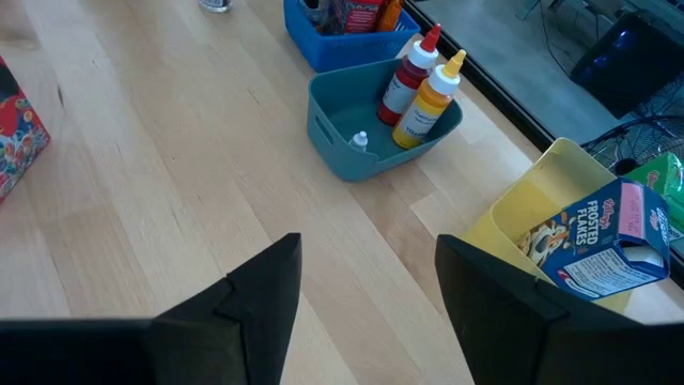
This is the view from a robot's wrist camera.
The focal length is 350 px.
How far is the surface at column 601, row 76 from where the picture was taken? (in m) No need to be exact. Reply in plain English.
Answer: Its depth is about 2.35 meters.
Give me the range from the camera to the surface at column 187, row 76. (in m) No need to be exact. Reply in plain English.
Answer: It's 0.37 meters away.
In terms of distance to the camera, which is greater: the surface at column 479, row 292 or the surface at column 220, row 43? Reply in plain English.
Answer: It's the surface at column 220, row 43.
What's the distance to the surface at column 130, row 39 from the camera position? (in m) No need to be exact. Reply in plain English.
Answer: Around 0.38 meters.
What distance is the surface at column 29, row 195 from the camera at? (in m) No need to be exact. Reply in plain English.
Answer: Close to 0.26 meters.
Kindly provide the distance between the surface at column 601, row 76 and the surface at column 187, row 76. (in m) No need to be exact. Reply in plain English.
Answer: Close to 2.85 meters.
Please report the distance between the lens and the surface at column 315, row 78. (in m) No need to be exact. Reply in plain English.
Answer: Roughly 0.33 meters from the viewpoint.
